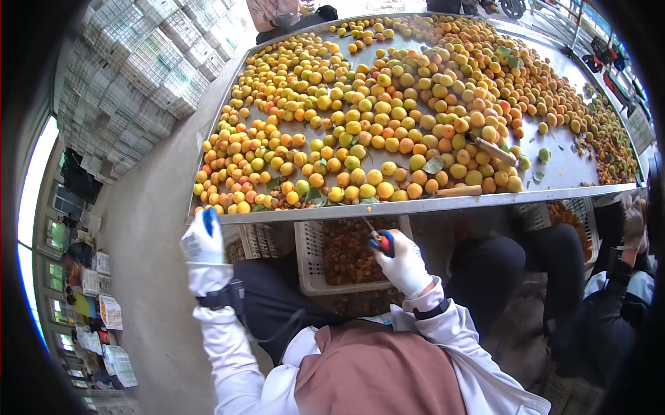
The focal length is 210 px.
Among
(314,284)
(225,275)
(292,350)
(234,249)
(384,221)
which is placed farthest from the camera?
(234,249)

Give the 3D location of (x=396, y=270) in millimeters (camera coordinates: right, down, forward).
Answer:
(95, 109, 346)

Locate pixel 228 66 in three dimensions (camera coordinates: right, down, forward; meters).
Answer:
(-1.245, -1.567, 1.727)

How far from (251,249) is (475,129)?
827mm

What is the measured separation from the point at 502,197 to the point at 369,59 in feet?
2.31

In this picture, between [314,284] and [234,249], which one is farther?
[234,249]

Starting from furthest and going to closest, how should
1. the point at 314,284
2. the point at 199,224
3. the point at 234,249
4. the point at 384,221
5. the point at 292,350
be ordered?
the point at 234,249
the point at 384,221
the point at 314,284
the point at 292,350
the point at 199,224

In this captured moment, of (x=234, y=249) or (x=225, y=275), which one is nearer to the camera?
(x=225, y=275)

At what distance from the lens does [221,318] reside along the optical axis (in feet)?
0.99

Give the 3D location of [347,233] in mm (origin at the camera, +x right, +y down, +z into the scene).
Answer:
(25, 108, 863)

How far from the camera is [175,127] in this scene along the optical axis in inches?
62.74

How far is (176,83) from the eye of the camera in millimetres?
1271

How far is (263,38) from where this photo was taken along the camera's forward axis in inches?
36.06

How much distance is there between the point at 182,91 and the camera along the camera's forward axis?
136.0 centimetres

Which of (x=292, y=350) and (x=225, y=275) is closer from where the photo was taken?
(x=225, y=275)

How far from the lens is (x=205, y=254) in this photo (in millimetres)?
319

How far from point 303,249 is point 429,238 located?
49.7 cm

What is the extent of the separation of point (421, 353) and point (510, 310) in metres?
0.65

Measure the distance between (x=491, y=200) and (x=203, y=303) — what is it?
2.024 feet

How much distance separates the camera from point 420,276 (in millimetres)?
336

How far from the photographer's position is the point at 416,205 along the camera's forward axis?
1.402 ft

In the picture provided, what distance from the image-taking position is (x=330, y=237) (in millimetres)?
860

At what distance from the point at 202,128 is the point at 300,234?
97.3 centimetres
